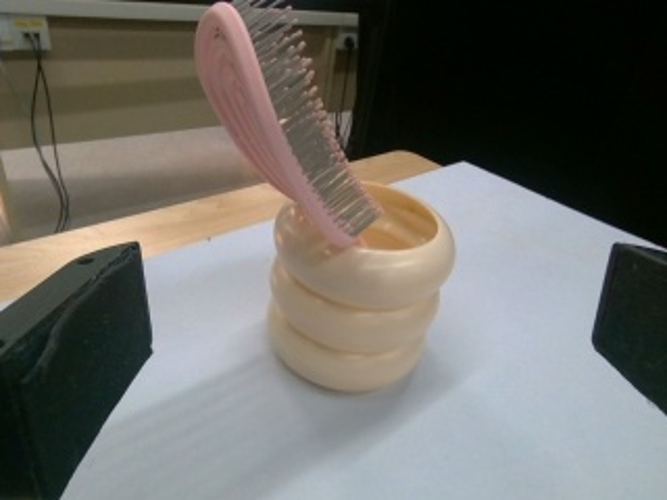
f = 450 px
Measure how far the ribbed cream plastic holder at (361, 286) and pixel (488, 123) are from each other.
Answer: 112.5 cm
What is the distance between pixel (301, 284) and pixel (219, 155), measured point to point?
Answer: 210.8 cm
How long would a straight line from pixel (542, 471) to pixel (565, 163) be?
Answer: 98.7 cm
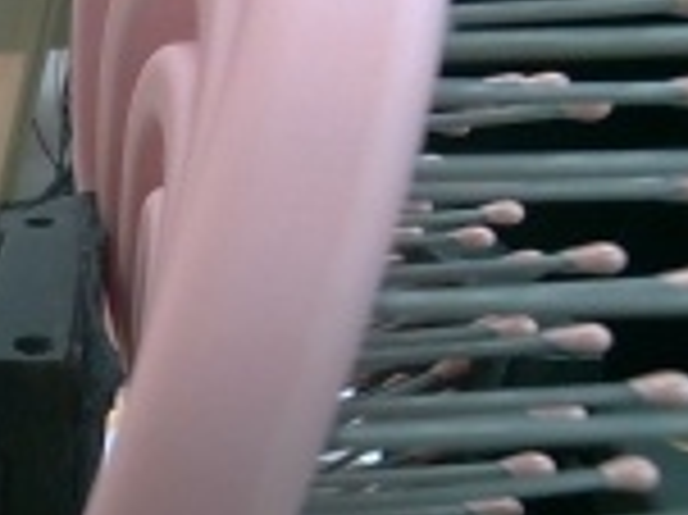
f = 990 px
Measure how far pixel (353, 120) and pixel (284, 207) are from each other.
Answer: 0.5 cm
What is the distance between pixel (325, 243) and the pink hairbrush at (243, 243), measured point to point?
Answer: 0.4 cm
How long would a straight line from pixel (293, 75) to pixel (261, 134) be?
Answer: 0.3 cm
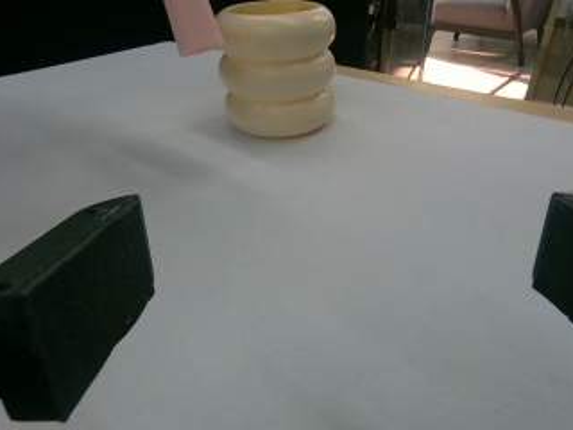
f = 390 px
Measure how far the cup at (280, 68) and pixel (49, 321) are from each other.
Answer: 28.3 cm
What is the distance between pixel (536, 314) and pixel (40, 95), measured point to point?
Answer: 54.4 cm
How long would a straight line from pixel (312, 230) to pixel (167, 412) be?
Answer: 12.4 cm
